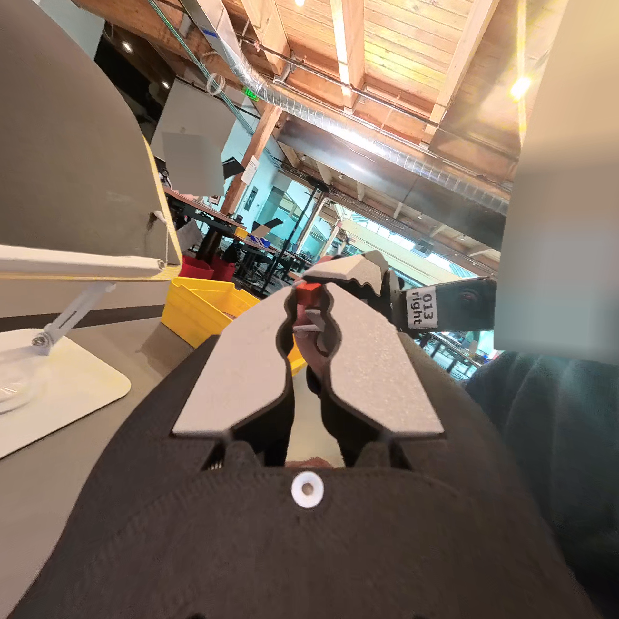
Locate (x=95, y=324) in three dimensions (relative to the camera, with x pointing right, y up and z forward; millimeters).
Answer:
(-359, -25, 436)

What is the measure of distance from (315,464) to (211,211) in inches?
101.88

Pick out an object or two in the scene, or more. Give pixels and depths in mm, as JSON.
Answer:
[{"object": "yellow bin", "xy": [201, 301], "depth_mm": 494}, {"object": "small red block", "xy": [308, 295], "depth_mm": 133}]

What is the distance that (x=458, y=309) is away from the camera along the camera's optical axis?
0.224 metres

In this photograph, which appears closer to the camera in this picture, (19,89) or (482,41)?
(19,89)

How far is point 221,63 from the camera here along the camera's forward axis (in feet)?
14.191

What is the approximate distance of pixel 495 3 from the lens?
196.1 centimetres

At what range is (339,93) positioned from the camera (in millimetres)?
3949

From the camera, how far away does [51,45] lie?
28.5cm

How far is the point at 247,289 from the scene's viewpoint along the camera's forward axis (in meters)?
4.146

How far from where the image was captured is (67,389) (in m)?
0.303

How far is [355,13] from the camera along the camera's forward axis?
266.3 cm

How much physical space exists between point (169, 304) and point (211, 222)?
236.1cm

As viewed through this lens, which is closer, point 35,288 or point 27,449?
point 27,449

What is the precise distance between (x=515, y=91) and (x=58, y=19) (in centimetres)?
736.7

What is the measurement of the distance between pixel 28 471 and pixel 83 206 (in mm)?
242

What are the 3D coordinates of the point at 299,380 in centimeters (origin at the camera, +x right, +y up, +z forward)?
(-2.4, -17.1, 62.1)

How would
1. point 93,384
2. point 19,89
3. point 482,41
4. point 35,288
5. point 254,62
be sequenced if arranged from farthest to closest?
point 254,62 > point 482,41 > point 35,288 > point 93,384 > point 19,89
